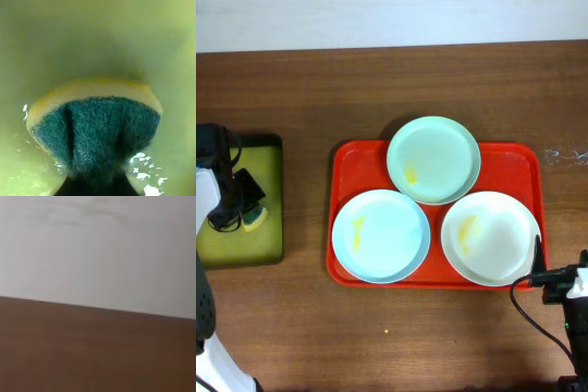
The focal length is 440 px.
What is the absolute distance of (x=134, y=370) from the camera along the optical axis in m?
0.51

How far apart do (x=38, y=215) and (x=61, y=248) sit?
55mm

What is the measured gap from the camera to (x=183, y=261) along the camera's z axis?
0.66 metres

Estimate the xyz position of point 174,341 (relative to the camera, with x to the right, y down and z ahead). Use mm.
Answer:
(98, 63, 607)

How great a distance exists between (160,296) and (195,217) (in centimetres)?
11.7

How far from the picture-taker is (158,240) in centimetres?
63.6

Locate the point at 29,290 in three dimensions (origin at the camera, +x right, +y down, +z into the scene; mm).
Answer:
(-99, -5, 631)

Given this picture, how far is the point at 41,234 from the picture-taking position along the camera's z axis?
1.978 ft

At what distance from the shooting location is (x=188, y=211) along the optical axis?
628 mm

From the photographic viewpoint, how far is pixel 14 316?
57.2 centimetres

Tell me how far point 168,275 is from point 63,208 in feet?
0.59

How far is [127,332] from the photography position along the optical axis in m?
0.60

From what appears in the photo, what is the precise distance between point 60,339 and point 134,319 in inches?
5.69

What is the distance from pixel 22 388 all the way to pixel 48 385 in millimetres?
29

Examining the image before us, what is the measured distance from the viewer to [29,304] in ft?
2.03

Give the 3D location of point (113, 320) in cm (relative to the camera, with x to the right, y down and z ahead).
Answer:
(2.0, 3.8, 62.8)

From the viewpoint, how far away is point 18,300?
627 mm
